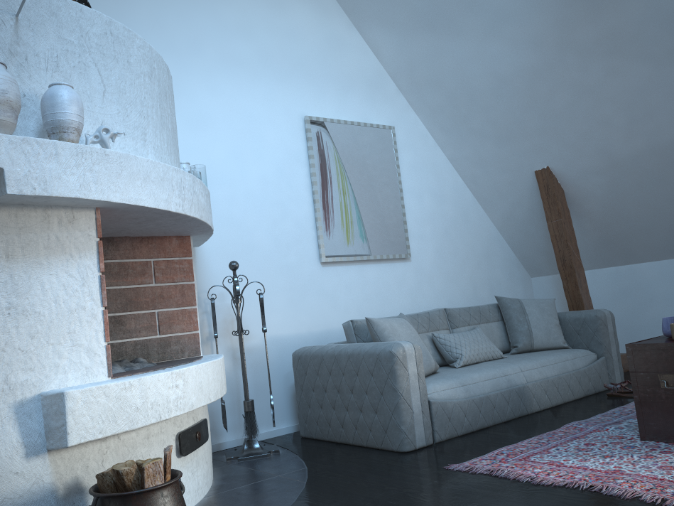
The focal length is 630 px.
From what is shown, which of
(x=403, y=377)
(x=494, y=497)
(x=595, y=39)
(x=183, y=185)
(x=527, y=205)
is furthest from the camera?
(x=527, y=205)

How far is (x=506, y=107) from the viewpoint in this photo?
529 cm

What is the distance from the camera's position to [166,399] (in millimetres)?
2683

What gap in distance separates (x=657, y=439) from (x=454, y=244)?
2.99m

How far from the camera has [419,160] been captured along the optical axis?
19.1 ft

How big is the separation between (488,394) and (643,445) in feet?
3.44

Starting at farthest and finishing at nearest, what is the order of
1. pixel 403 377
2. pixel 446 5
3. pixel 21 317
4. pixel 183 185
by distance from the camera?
pixel 446 5 → pixel 403 377 → pixel 183 185 → pixel 21 317

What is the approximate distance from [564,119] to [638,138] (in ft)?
1.87

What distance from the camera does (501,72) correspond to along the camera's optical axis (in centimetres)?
508

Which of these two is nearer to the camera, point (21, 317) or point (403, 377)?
point (21, 317)

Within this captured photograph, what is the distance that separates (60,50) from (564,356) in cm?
387

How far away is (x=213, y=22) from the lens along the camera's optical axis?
4683mm

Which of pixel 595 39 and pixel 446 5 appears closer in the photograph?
pixel 595 39

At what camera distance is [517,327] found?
4986 mm

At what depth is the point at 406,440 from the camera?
3546 millimetres

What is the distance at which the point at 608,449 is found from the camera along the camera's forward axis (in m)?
3.13

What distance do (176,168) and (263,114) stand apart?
77.2 inches

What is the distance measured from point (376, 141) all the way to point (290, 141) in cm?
88

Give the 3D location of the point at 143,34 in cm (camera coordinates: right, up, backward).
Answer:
(-133, 151, -433)

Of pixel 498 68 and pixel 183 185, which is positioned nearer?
pixel 183 185

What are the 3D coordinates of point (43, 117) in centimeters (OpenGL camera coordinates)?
(-114, 53, -244)

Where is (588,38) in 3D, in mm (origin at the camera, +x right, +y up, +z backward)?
(1804, 1536, -4509)

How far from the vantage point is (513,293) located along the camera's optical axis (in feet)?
20.9
